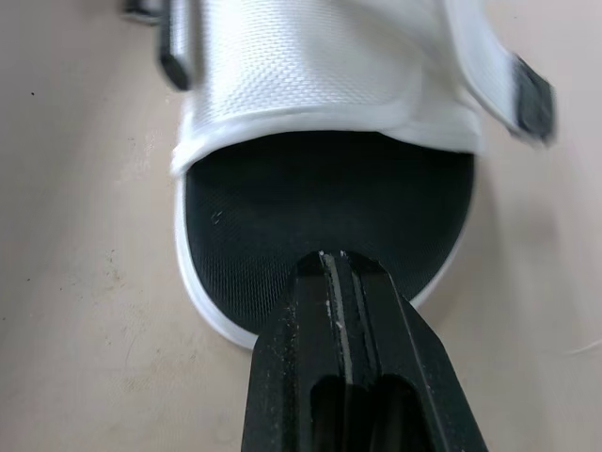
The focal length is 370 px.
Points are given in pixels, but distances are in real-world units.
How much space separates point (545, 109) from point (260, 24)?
83 mm

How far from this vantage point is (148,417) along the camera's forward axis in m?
0.09

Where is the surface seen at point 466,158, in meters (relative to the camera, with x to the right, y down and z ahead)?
(0.055, -0.023, 0.124)

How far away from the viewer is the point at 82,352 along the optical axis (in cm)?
9.4

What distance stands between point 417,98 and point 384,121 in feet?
0.04

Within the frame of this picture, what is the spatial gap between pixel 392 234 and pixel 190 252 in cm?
5.9

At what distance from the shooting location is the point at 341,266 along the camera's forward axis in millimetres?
75

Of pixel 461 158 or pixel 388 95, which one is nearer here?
pixel 388 95

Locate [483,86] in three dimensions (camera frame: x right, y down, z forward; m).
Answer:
(0.048, -0.038, 0.098)

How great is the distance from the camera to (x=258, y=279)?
0.325 ft

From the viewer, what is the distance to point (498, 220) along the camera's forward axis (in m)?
0.13

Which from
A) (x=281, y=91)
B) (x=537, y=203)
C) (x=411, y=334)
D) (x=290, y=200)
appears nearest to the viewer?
(x=411, y=334)

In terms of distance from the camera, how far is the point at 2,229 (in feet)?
0.35

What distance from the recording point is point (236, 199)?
0.10 m

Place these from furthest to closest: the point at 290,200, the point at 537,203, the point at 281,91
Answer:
the point at 537,203, the point at 290,200, the point at 281,91

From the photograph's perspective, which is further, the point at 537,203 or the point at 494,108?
the point at 537,203

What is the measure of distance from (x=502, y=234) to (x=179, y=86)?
0.367 feet

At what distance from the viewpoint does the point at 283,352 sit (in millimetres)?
60

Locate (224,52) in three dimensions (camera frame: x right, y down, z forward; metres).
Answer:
(-0.019, -0.042, 0.088)

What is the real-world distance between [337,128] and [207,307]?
0.192 feet

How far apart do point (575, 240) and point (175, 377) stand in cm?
13.8

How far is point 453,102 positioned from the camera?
0.360 ft
